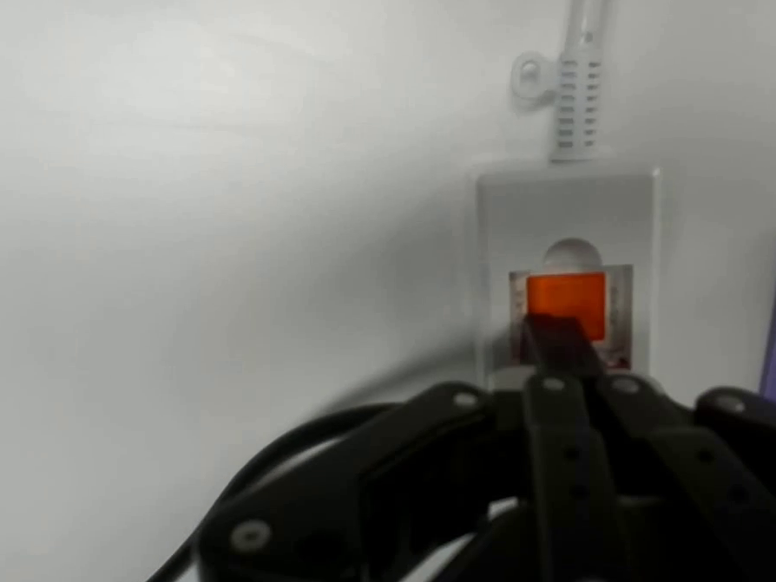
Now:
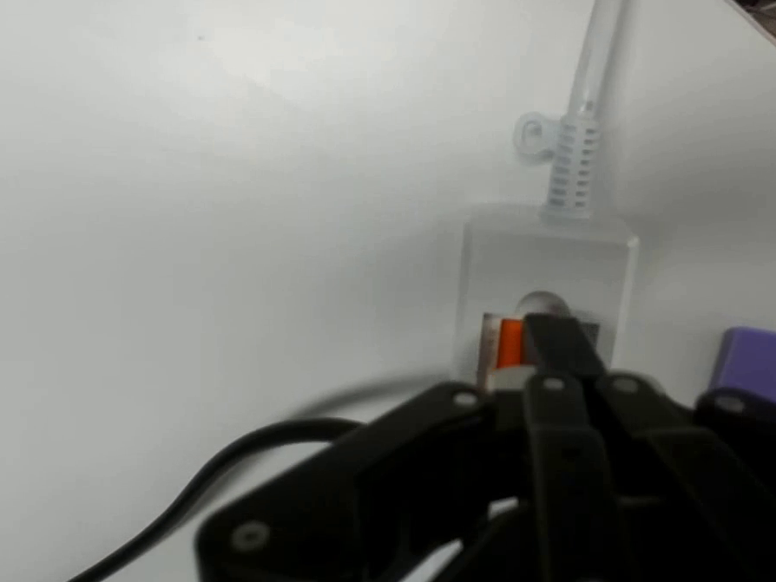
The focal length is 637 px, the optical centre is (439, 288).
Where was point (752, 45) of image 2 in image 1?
out of view
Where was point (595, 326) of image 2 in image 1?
moved
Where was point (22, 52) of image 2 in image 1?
out of view
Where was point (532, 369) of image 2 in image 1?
on the gripper
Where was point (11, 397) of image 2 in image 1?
[17, 440]
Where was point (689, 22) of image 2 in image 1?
out of view
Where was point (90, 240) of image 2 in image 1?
[84, 247]
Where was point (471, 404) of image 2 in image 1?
on the gripper
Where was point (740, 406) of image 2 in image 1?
on the gripper
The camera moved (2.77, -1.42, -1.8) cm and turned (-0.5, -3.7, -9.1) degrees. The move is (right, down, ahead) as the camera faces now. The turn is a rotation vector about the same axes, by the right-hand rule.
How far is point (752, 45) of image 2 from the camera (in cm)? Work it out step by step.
Match in image 1: out of view, so can't triangulate
Estimated depth ≈ 19.4 cm
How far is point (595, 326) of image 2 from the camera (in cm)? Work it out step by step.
Match in image 1: it moved, so can't triangulate
Estimated depth ≈ 17.8 cm
